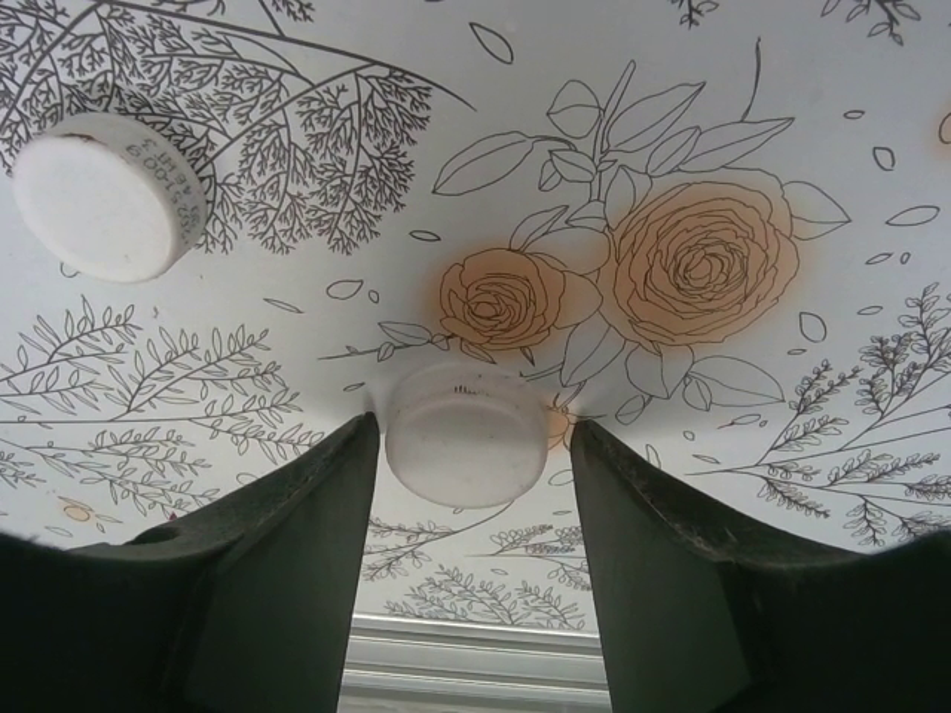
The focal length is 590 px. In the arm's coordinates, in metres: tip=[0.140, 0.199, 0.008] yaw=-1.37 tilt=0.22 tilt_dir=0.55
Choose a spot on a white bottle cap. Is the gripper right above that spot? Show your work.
White bottle cap: pixel (461, 446)
Spot straight below the gripper: (471, 429)
Error right in the picture ≈ -0.001 m
Error up in the picture ≈ 0.003 m
Picture right, in the arm's axes = (cos(yaw), sin(yaw)) = (cos(-1.37), sin(-1.37)) = (0.199, -0.980)
Picture up, in the arm's axes = (-sin(yaw), cos(yaw)) = (0.980, 0.199)
Move = error right × picture right + error up × picture up = -0.001 × (0.199, -0.980) + 0.003 × (0.980, 0.199) = (0.003, 0.002) m
Target = tip + move = (0.140, 0.199) + (0.003, 0.002) = (0.143, 0.201) m
Distance to move = √(0.003² + 0.002²) = 0.004 m
Lined up (within 0.02 m)? 0.004 < 0.02, so yes
